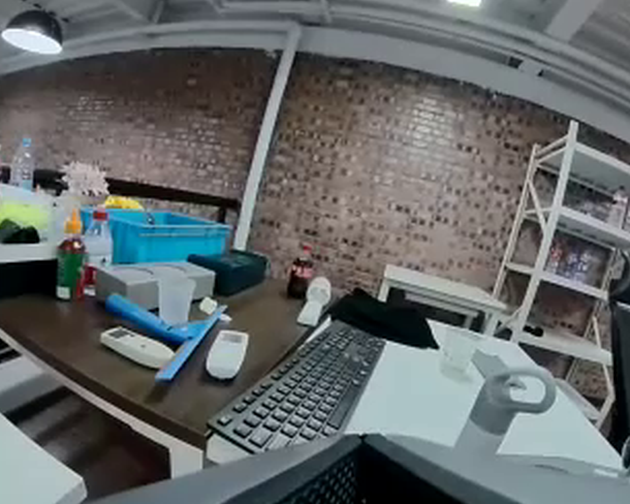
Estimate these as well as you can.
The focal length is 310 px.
Which is the more faraway one, the spot at pixel <81, 153> or the spot at pixel <502, 255>? Reply in plain English.
Comparing how far the spot at pixel <81, 153> and the spot at pixel <502, 255> are from the camera, the farther is the spot at pixel <81, 153>.
What's the as-the-crow-flies distance from the spot at pixel <364, 197> to the spot at pixel <281, 85>? Reply in plain English.
The spot at pixel <364, 197> and the spot at pixel <281, 85> sit about 3.7 ft from each other.
How far into the scene is the spot at pixel <331, 348>, counting from the camera? Reply in plain English.
The z-distance from the camera to the spot at pixel <331, 348> is 1.7 ft.
What's the distance from my viewpoint to the spot at pixel <521, 87>? Reply in plain English.
The distance between the camera and the spot at pixel <521, 87> comes out to 6.8 ft.
i need the depth for the spot at pixel <201, 145>
Reply in plain English.
The z-distance from the camera to the spot at pixel <201, 145> is 9.0 ft.
Depth to the spot at pixel <281, 85>, please. Reply in plain English.
The distance between the camera and the spot at pixel <281, 85> comes out to 7.9 ft.
